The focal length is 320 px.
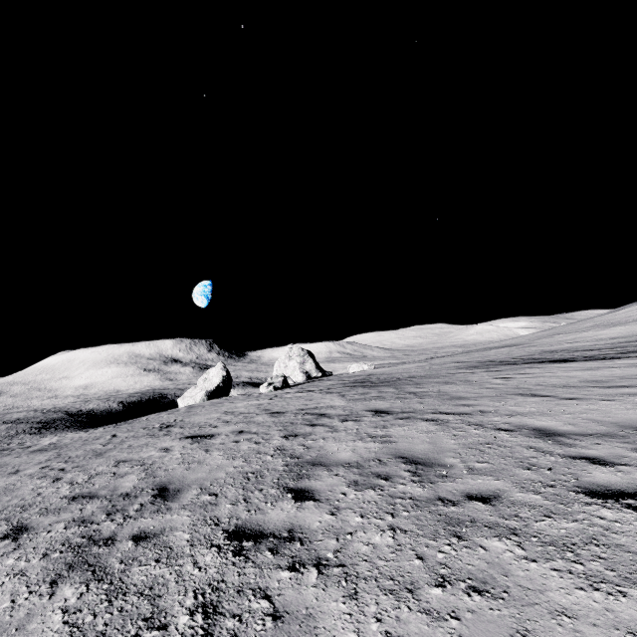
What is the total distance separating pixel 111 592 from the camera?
298cm

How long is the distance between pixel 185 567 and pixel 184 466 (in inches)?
144

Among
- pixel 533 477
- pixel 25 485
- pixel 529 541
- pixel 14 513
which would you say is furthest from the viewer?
pixel 25 485

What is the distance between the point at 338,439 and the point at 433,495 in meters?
3.09

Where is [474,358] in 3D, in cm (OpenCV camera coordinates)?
(1188, 307, 2428)

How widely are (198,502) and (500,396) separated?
27.3 feet

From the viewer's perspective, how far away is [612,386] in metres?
8.59

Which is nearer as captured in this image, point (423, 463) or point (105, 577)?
point (105, 577)

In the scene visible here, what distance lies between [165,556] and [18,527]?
10.4 ft

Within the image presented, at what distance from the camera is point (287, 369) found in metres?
43.7

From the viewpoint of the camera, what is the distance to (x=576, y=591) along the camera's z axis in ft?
7.86

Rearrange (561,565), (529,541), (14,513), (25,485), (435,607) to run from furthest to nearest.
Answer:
(25,485), (14,513), (529,541), (561,565), (435,607)

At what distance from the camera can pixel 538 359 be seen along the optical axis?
56.3ft

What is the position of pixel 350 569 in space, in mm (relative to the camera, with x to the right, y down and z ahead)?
(295, 2292, 2904)

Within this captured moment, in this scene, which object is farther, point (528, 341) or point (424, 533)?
point (528, 341)

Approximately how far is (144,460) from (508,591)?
767 cm

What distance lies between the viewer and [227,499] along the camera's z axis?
4652 millimetres

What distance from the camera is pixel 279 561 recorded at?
3129 mm

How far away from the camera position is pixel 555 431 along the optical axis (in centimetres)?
574

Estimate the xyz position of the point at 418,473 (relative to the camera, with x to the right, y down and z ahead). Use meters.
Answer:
(1.48, 2.29, 4.71)

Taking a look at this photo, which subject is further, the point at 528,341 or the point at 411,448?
the point at 528,341

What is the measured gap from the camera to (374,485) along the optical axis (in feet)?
14.8

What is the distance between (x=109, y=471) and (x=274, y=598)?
6230 millimetres
